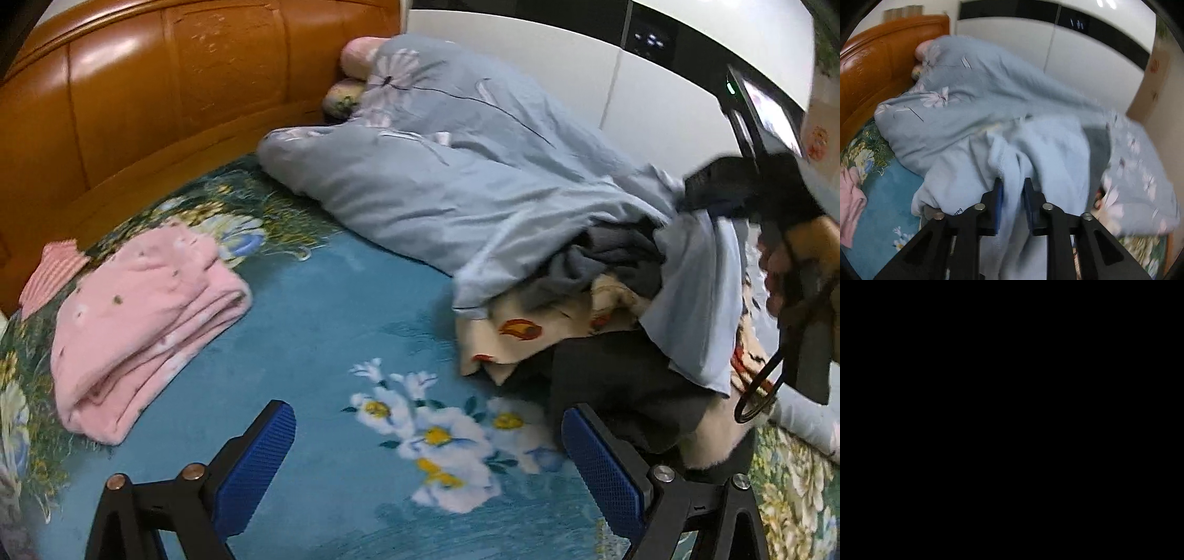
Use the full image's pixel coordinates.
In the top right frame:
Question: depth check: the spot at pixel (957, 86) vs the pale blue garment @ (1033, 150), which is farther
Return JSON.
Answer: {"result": "spot at pixel (957, 86)"}

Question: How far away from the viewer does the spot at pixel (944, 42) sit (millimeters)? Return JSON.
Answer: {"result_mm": 540}

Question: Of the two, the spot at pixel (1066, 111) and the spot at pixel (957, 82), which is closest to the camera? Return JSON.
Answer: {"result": "spot at pixel (957, 82)"}

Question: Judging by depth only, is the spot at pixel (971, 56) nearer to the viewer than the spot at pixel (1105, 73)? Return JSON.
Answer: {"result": true}

